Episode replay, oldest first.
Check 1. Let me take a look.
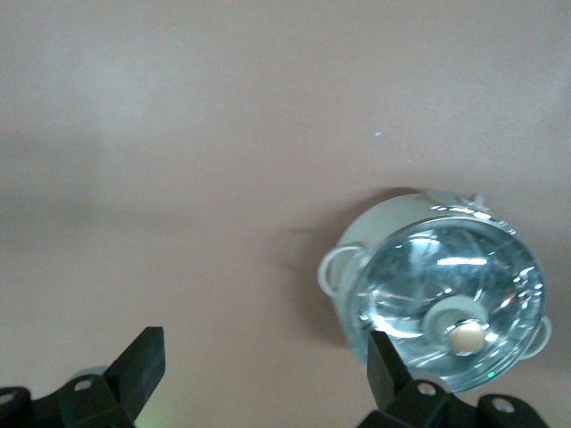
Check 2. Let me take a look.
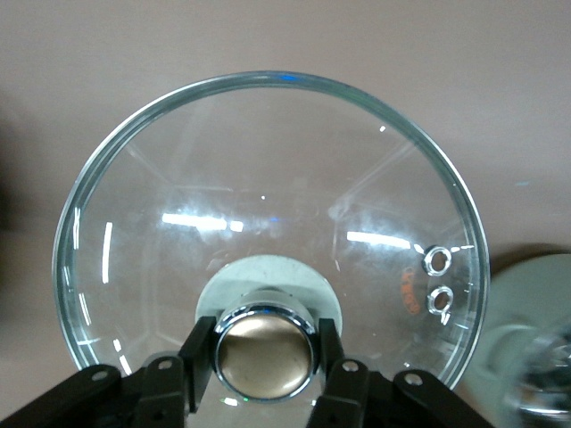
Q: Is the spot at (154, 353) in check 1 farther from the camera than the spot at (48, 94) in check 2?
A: No.
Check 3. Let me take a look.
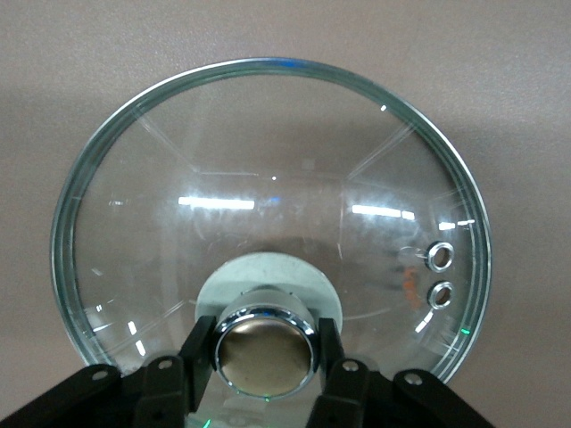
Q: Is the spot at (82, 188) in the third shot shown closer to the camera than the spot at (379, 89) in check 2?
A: Yes.
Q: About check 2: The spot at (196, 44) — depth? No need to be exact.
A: 16 inches.
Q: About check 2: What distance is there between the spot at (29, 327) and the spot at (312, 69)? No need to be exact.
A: 22 inches.
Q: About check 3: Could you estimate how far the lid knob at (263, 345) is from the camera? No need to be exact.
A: 5 inches.
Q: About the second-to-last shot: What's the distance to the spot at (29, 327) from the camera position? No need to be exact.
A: 20 inches.
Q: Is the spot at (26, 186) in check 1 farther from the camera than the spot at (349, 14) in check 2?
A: Yes.
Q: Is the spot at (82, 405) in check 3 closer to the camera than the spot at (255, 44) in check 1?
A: Yes.
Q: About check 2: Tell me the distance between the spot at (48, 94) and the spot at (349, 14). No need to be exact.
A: 15 inches.
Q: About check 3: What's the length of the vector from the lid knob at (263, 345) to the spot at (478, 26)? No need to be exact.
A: 7 inches.
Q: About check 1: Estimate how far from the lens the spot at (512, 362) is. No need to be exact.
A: 17 inches.
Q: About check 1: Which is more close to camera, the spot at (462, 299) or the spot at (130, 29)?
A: The spot at (462, 299).
